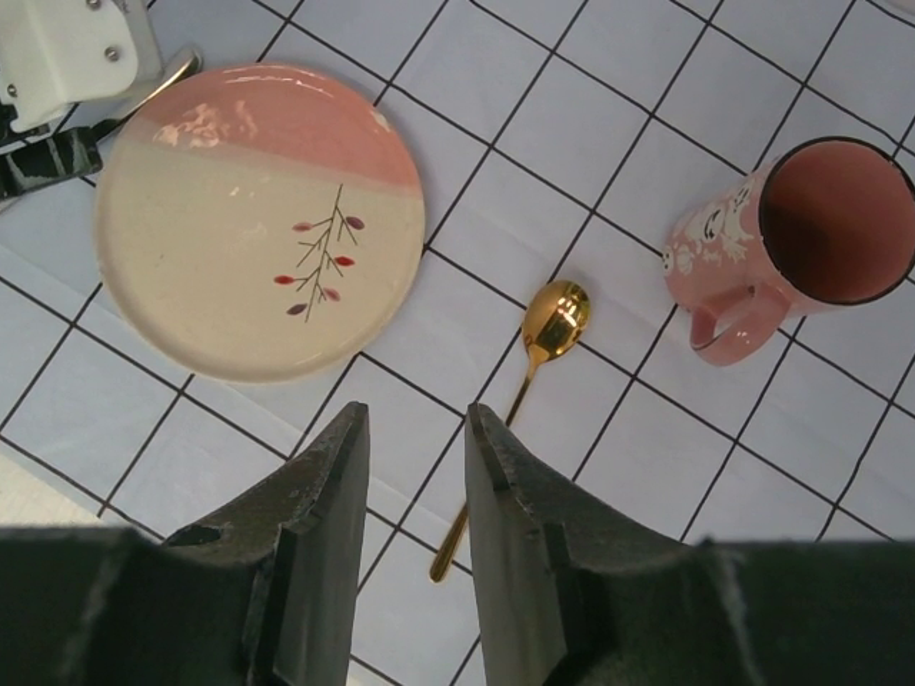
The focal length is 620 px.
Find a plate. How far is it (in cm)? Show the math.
Location: (260, 193)
Edges: (96, 223), (423, 223)
Span in pixels = 423 - 96 = 327 px
Real span ≈ 20.8 cm
Distance = focal length · real span / span in pixels = 620 · 20.8 / 327 = 39.4 cm
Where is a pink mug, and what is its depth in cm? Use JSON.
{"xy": [799, 246], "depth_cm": 37.2}
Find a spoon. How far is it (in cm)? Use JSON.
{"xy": [559, 307], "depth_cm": 38.9}
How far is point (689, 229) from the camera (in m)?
0.379
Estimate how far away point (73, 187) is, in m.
0.399
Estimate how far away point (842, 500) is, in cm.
41.4
